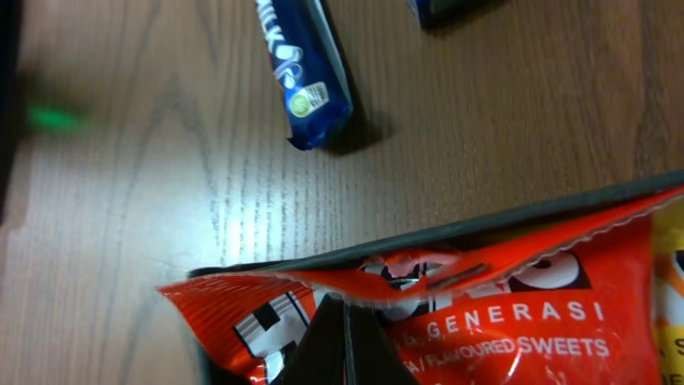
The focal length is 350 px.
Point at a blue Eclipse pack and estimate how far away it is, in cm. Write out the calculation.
Position in the image: (310, 75)
Edge pixels: (274, 76), (341, 60)
Span in the image = √((341 - 274)² + (76 - 60)²) = 69 px
Actual span ≈ 3.3 cm
Distance from the camera = focal length × actual span / span in the image = 350 × 3.3 / 69 = 16.7 cm
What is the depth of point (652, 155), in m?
0.127
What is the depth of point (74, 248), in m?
0.224
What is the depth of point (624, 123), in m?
0.131
